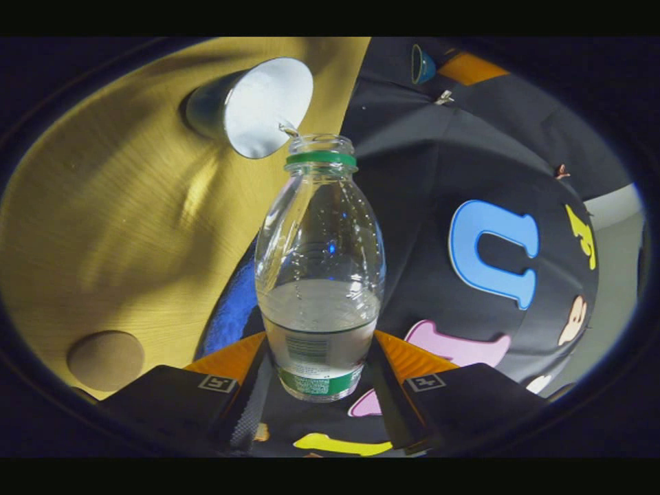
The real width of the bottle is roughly 6.0cm.
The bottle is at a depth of 9.1cm.
